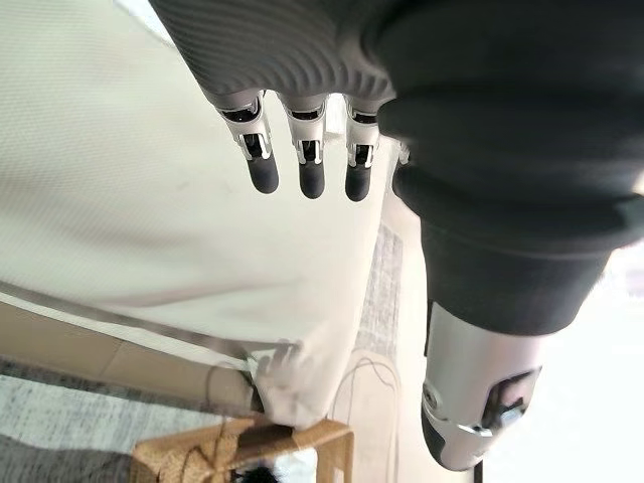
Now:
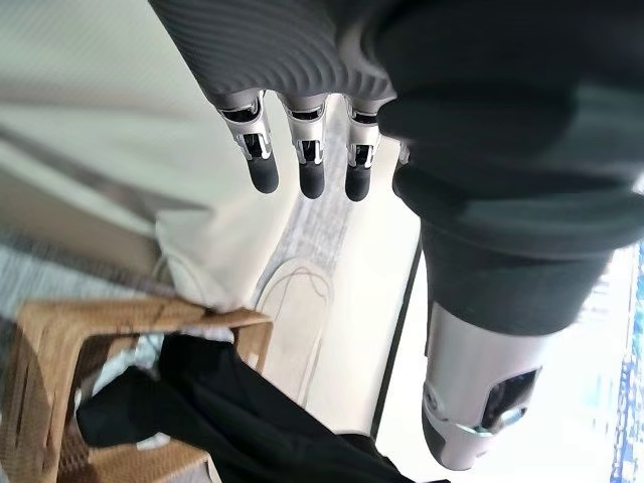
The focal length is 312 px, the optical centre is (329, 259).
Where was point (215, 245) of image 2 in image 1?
[299, 371]
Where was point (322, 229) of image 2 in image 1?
[376, 316]
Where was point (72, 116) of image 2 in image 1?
[197, 302]
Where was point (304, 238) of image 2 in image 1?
[361, 329]
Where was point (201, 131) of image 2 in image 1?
[287, 288]
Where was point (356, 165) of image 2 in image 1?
on the gripper
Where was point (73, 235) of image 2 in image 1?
[186, 386]
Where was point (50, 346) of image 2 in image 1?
out of view
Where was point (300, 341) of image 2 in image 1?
[376, 441]
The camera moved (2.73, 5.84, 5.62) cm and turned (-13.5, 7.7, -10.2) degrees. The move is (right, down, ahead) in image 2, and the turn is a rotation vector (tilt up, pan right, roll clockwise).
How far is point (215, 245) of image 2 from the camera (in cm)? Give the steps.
Same point in image 1: (299, 371)
Lens distortion: small
With the camera's turn undone = (299, 371) rotated by (13.5, -7.7, 10.2) degrees = (246, 285)
Parallax in y = 285 − 245 = 40 px
Pixels from centre = 285 − 259 = 26 px
Depth = (focal length × move down − pixels from centre × move ahead) ÷ parallax = (312 × 5.84 − 26 × 5.62) ÷ 40 = (1822.08 − 146.12) ÷ 40 = 1675.96 ÷ 40 = 41.9 cm
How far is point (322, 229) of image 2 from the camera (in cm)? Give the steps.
Same point in image 1: (376, 316)
Lens distortion: small
With the camera's turn undone = (376, 316) rotated by (13.5, -7.7, 10.2) degrees = (329, 245)
Parallax in y = 245 − 229 = 16 px
Pixels from centre = 245 − 259 = -14 px
Depth = (focal length × move down − pixels from centre × move ahead) ÷ parallax = (312 × 5.84 − (-14) × 5.62) ÷ 16 = (1822.08 − (-78.68)) ÷ 16 = 1900.76 ÷ 16 = 118.8 cm
